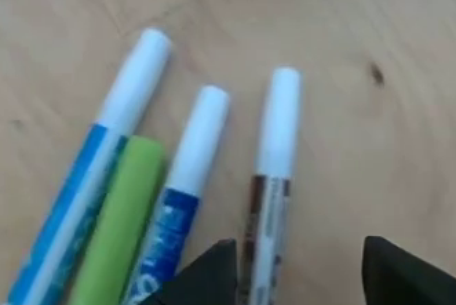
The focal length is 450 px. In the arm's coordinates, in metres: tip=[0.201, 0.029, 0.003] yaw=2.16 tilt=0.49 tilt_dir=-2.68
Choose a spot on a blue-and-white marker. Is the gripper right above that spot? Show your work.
Blue-and-white marker: at (37, 287)
Going straight down, the gripper lands at: (288, 253)
Error right in the image: about -0.063 m
Error up in the image: about -0.008 m
Image right, in the arm's axes = (cos(yaw), sin(yaw)) = (cos(2.16), sin(2.16)) = (-0.556, 0.831)
Image up, in the arm's axes = (-sin(yaw), cos(yaw)) = (-0.831, -0.556)
Move = error right * image right + error up * image up = -0.063 * (-0.556, 0.831) + (-0.008) * (-0.831, -0.556) = (0.042, -0.048) m
Goal = tip + move = (0.201, 0.029) + (0.042, -0.048) = (0.243, -0.019) m
Distance to move = sqrt(0.042^2 + (-0.048)^2) = 0.064 m
Lined up (within 0.02 m)? 0.064 >= 0.02, so no
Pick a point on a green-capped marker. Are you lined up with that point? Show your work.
Green-capped marker: at (108, 261)
Going straight down, the gripper lands at: (288, 253)
Error right in the image: about -0.047 m
Error up in the image: about -0.001 m
Image right, in the arm's axes = (cos(yaw), sin(yaw)) = (cos(2.16), sin(2.16)) = (-0.556, 0.831)
Image up, in the arm's axes = (-sin(yaw), cos(yaw)) = (-0.831, -0.556)
Move = error right * image right + error up * image up = -0.047 * (-0.556, 0.831) + (-0.001) * (-0.831, -0.556) = (0.027, -0.039) m
Goal = tip + move = (0.201, 0.029) + (0.027, -0.039) = (0.228, -0.010) m
Distance to move = sqrt(0.027^2 + (-0.039)^2) = 0.047 m
Lined up (within 0.02 m)? 0.047 >= 0.02, so no
